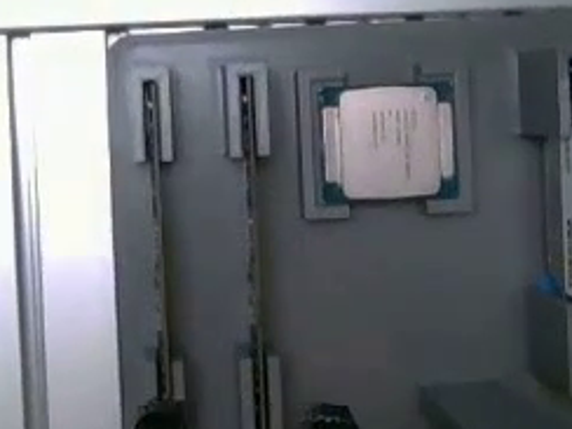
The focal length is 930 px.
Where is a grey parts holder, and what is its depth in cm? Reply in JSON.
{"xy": [383, 301], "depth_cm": 36.2}
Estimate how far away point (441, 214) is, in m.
0.361
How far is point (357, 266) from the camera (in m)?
0.361
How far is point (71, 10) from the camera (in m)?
0.367
